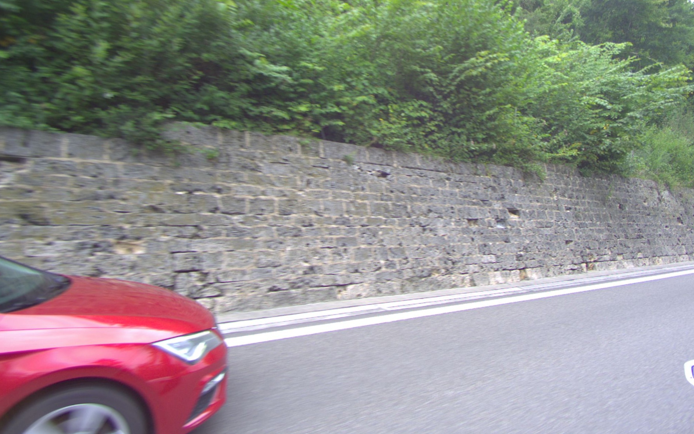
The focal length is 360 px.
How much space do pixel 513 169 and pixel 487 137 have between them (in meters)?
1.23

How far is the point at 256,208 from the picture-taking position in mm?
5900

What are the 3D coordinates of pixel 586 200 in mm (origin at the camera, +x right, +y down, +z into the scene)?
(7745, -528, 11612)

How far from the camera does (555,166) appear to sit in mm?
11125

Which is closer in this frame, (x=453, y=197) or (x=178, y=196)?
(x=178, y=196)

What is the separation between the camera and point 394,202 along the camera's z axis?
7.43 metres

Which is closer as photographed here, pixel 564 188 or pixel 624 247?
pixel 564 188

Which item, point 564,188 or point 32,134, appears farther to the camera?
point 564,188

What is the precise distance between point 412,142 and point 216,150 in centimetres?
457

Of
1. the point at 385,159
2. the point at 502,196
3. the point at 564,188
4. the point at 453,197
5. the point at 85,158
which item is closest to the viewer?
the point at 85,158

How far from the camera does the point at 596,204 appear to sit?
11.9 metres

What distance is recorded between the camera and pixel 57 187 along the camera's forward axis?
4.71m

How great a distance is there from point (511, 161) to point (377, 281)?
225 inches

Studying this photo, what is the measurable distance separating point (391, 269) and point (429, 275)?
37.0 inches

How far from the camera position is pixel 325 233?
21.3 feet

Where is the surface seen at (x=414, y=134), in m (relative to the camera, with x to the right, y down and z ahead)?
(1.56, -1.82, 8.37)

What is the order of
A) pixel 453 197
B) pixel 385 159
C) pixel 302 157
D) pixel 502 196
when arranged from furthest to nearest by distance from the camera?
pixel 502 196 > pixel 453 197 > pixel 385 159 > pixel 302 157

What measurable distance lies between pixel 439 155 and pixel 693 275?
819 centimetres

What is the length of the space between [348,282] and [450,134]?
4.46m

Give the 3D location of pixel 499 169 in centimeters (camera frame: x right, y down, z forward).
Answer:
(404, -120, 953)

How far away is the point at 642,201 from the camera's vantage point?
14.0 meters

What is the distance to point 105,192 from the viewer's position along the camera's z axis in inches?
193

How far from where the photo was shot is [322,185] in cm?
663
